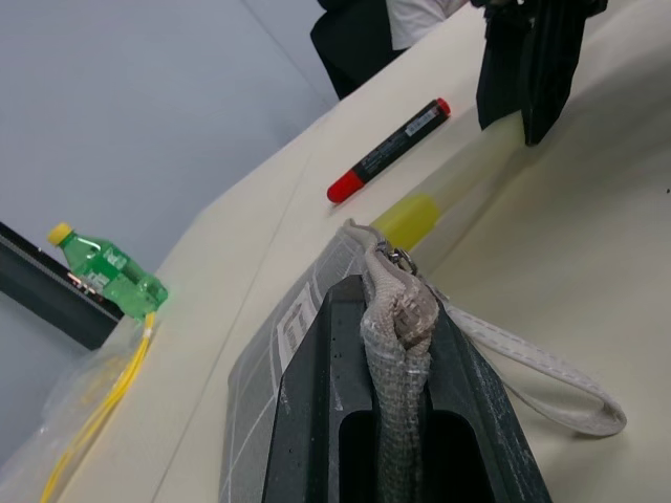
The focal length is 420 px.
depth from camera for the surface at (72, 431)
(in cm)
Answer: Somewhere near 41.9 centimeters.
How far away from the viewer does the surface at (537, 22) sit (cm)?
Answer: Roughly 18.3 centimeters from the viewpoint.
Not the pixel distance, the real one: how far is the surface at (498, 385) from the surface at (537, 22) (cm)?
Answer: About 18.2 centimeters.
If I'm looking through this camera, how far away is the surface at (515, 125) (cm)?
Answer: The depth is 21.3 centimeters.
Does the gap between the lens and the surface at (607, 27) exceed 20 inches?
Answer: no
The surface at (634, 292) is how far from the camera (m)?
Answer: Roughly 0.131 meters.
